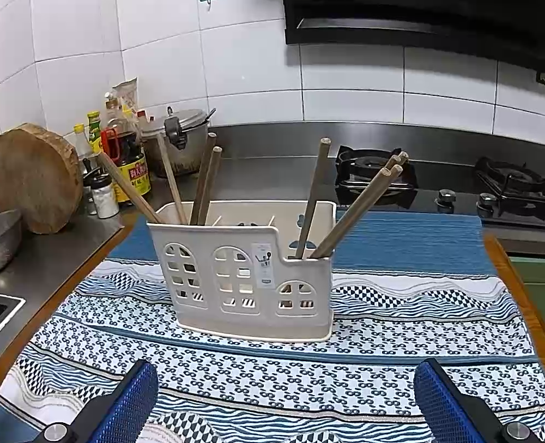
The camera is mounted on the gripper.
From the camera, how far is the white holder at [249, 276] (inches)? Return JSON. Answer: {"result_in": 13.0}
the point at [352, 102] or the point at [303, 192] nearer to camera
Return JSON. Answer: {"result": "point at [303, 192]"}
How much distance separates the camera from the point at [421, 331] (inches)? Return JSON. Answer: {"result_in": 13.6}
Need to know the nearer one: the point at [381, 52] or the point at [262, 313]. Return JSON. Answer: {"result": "point at [262, 313]"}
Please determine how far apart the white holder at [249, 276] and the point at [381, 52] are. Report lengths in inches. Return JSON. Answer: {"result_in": 36.4}
